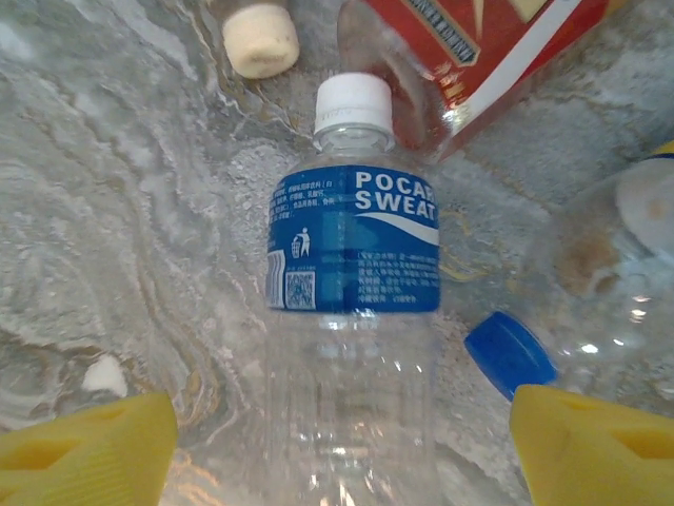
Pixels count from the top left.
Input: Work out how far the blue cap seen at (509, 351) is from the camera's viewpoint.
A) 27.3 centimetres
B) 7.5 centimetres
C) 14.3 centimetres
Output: C
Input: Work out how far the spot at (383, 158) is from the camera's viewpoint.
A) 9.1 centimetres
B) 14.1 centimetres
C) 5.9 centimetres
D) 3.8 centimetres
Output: B
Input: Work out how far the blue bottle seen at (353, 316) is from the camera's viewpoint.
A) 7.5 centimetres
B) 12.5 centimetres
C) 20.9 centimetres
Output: B
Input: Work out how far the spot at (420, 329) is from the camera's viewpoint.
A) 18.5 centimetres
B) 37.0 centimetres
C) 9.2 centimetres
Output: A
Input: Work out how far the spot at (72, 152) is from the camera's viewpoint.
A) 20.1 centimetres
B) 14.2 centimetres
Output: A
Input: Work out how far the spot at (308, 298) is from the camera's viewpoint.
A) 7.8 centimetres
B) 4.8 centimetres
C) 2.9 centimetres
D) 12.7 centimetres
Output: D
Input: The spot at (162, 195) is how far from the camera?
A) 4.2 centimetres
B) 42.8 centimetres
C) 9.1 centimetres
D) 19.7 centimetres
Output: D
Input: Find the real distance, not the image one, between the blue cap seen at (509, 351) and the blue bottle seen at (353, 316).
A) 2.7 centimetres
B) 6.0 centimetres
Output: B
